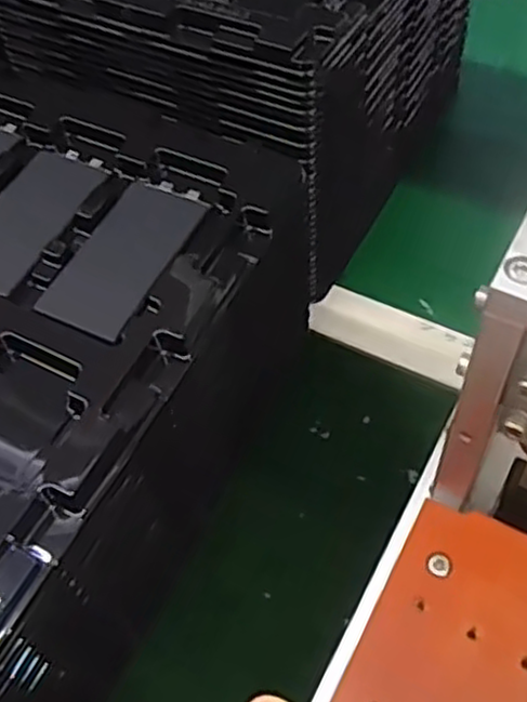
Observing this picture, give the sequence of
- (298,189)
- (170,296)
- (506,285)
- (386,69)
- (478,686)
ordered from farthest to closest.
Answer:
(386,69) > (298,189) > (170,296) > (478,686) > (506,285)

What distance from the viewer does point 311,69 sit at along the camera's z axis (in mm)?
371

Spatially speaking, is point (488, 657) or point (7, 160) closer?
point (488, 657)

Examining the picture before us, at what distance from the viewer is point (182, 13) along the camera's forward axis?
385 mm

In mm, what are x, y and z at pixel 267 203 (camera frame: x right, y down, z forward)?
(2, -68, 353)

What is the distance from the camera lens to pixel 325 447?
45.9 cm

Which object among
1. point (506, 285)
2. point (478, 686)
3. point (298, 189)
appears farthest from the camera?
point (298, 189)

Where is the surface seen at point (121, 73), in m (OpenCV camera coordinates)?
(-0.081, -0.159, 0.434)

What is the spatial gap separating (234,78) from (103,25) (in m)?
0.084

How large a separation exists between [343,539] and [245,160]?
0.692ft

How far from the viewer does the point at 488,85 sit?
62.2 centimetres

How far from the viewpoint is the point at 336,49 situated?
38.0 centimetres

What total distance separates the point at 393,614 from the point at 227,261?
0.518 feet

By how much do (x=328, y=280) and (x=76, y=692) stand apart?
28.0 centimetres

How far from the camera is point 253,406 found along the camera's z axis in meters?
0.446

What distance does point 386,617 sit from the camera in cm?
29.8

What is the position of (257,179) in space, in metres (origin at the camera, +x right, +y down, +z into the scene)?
(-0.003, -0.081, 0.359)

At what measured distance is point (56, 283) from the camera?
0.346 metres

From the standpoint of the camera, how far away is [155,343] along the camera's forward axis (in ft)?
1.043

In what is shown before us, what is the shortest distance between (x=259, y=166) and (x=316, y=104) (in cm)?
5.5

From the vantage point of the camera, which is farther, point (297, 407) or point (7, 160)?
point (297, 407)

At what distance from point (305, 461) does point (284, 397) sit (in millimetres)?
40

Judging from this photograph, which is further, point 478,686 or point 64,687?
point 64,687
